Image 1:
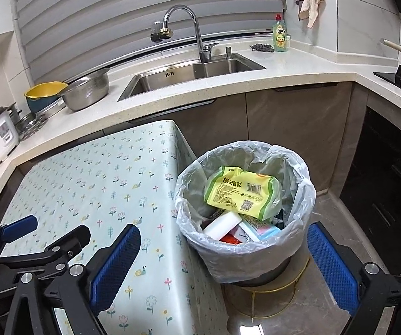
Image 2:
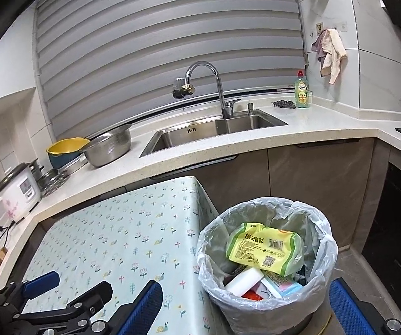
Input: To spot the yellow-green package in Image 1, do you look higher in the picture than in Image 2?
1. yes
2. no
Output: 1.
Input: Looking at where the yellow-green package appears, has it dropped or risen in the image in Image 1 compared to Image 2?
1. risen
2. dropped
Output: 1.
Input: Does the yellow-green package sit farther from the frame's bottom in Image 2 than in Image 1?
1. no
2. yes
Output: 1.
